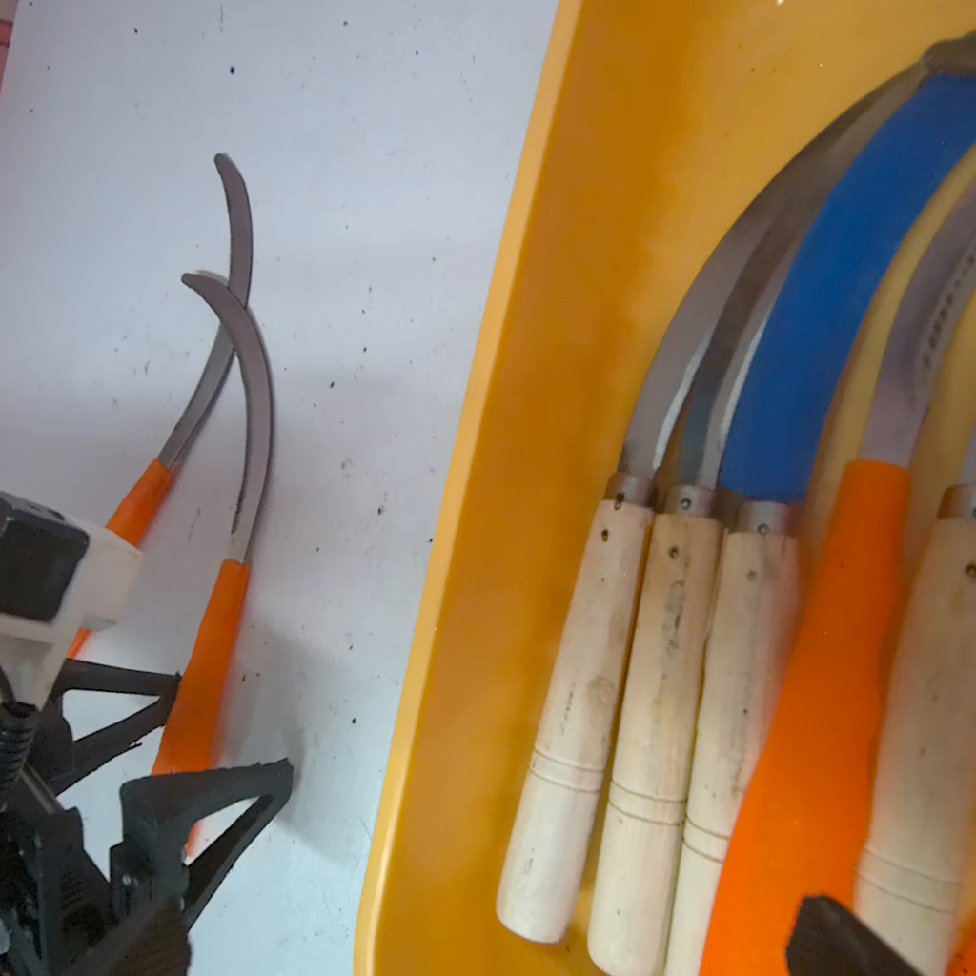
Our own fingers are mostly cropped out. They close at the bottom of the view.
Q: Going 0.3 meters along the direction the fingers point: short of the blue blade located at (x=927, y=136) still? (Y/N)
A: N.
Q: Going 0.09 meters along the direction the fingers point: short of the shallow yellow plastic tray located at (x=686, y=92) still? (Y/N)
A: Y.
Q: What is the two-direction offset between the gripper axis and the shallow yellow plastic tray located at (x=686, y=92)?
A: It's 6.1 centimeters to the right and 12.6 centimeters up in the gripper's frame.
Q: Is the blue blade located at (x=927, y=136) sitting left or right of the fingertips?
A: The blue blade located at (x=927, y=136)? right.
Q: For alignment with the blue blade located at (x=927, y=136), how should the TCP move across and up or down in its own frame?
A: To line the gripper up with the blue blade located at (x=927, y=136) in its own frame, it should move 12.0 centimeters to the right and 11.0 centimeters up.
